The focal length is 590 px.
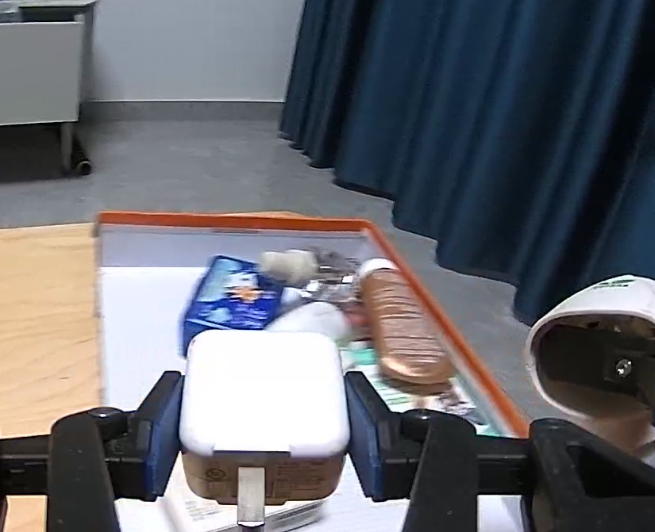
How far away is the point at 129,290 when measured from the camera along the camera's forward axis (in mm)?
431

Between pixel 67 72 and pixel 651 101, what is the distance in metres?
1.210

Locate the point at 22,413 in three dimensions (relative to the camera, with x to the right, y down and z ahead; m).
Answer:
(-0.177, 0.088, 0.308)

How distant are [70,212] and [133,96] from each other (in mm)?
659

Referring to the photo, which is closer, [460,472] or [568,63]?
[460,472]

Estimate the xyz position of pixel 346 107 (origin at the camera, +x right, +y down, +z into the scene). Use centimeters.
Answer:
(6.1, -46.5, 170.5)

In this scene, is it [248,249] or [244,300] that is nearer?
[244,300]

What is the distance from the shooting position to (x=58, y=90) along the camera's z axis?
3.881 feet

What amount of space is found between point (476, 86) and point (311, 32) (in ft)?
2.136

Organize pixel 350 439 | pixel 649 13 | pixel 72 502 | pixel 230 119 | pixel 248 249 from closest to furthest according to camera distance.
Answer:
1. pixel 72 502
2. pixel 350 439
3. pixel 248 249
4. pixel 649 13
5. pixel 230 119

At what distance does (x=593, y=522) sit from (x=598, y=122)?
115.6cm

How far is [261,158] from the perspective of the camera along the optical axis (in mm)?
1766

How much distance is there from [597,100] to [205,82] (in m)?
1.260

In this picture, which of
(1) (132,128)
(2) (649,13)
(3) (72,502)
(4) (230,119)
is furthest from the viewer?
(4) (230,119)

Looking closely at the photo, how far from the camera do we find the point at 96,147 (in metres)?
1.584

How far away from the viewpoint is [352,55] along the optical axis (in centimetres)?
163.0

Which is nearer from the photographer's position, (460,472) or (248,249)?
(460,472)

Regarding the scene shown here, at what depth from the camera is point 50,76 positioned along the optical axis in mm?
1154

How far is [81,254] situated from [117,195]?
3.242 ft

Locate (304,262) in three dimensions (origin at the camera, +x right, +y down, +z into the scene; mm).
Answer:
(-16, -2, 416)

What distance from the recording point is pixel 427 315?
42.4cm

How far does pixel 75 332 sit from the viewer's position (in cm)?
38.2

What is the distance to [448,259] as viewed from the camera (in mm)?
1416
